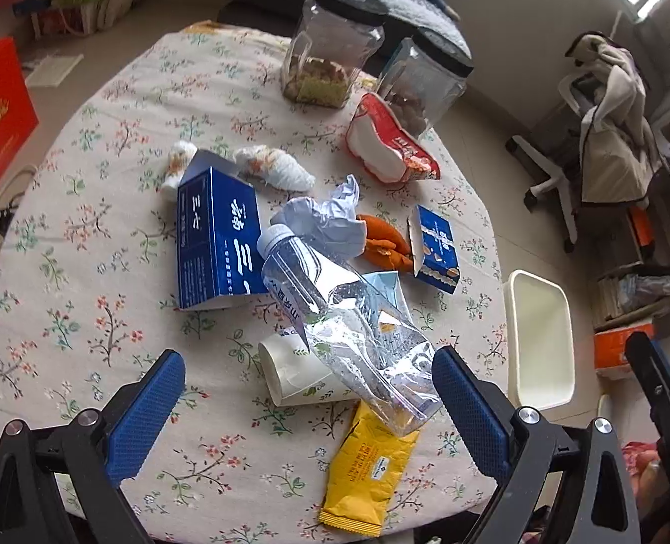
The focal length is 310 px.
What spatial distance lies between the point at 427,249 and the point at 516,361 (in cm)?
22.3

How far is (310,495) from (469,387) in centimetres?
21.6

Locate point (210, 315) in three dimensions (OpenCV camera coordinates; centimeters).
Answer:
(-10.4, 3.7, 24.3)

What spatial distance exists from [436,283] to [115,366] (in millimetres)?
319

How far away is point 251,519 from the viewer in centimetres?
19.1

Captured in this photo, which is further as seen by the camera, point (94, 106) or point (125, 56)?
point (125, 56)

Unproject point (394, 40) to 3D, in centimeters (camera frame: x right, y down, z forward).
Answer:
(13.8, -49.1, 51.1)

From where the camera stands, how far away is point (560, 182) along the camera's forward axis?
107.4 centimetres

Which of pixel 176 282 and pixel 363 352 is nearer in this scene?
pixel 363 352

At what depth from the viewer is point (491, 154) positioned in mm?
1088

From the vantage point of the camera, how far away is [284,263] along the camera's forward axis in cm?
21.0

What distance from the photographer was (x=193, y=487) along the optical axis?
18.5 cm

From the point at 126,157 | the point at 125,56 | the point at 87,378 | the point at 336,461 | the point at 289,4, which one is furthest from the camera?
the point at 125,56

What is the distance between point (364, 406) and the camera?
0.255m

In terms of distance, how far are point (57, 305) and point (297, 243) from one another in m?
0.221

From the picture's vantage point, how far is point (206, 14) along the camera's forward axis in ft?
2.547

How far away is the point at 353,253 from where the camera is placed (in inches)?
10.32

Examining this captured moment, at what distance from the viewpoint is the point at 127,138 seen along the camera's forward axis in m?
0.262

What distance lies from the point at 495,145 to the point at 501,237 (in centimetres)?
52.6

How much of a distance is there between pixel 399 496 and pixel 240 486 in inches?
6.26

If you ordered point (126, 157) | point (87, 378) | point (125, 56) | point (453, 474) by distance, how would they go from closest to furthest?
point (87, 378), point (126, 157), point (453, 474), point (125, 56)

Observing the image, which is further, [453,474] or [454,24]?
[454,24]

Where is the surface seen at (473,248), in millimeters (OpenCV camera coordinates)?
(197, -33, 404)
